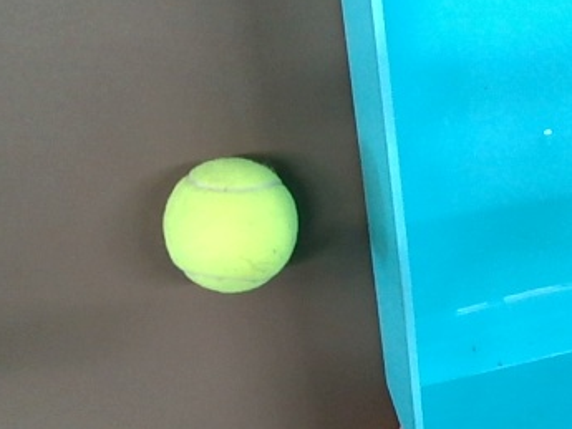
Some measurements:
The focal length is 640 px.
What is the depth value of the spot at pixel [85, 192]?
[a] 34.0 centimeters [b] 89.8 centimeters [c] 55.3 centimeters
[a] 34.0 centimeters

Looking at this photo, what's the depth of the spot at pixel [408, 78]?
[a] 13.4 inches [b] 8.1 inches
[a] 13.4 inches

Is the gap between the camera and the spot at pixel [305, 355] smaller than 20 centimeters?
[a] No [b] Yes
[a] No

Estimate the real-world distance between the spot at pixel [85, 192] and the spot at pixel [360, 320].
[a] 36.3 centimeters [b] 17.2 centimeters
[b] 17.2 centimeters

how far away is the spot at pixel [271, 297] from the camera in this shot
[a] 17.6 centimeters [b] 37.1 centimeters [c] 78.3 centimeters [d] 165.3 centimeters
[b] 37.1 centimeters

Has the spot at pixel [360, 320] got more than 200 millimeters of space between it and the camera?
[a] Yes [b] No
[a] Yes

